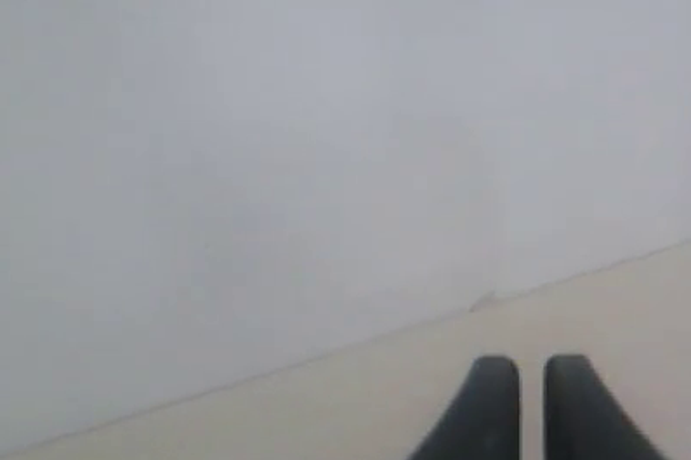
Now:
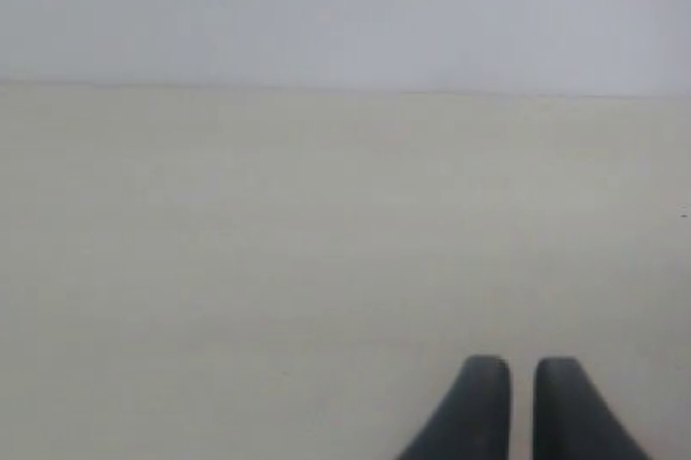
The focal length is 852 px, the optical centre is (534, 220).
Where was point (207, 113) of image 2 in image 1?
out of view
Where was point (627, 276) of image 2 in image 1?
out of view
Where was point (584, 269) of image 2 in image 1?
out of view
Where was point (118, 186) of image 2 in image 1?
out of view
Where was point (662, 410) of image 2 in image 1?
out of view
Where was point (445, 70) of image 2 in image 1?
out of view
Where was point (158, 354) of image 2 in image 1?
out of view
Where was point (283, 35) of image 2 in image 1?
out of view
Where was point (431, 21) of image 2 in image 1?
out of view
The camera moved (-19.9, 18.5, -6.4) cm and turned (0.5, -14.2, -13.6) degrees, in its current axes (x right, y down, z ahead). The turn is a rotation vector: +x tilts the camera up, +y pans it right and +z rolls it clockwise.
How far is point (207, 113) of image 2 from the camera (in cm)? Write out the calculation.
In image 1: out of view, so can't triangulate
Estimated depth ≈ 63.5 cm
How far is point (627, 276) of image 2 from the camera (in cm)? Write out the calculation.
In image 1: out of view, so can't triangulate
Estimated depth ≈ 47.7 cm
